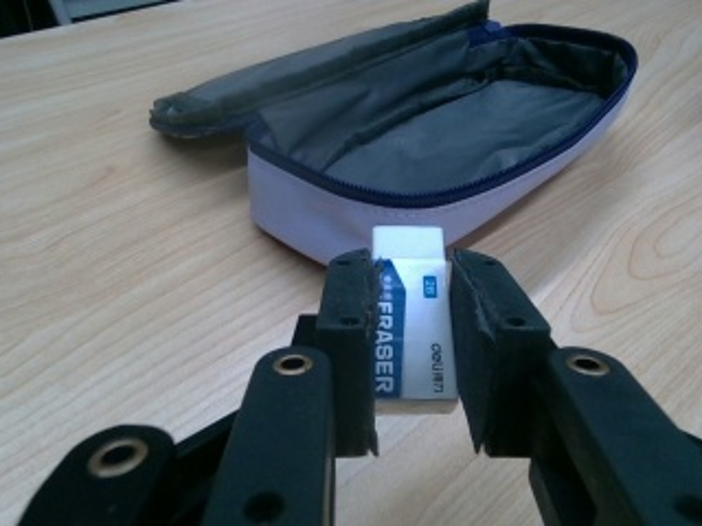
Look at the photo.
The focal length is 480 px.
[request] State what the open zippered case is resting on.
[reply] A light wood-grain surface
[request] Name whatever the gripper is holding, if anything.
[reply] A white eraser
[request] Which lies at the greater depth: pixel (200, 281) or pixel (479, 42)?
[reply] Pixel (479, 42)
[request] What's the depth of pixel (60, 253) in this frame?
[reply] 21.9 centimetres
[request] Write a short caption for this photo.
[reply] Robot gripper holding an eraser near an open pencil case
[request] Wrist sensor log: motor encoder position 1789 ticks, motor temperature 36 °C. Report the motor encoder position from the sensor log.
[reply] The motor encoder position is 1789 ticks.
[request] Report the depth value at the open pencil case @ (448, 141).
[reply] 26.6 centimetres
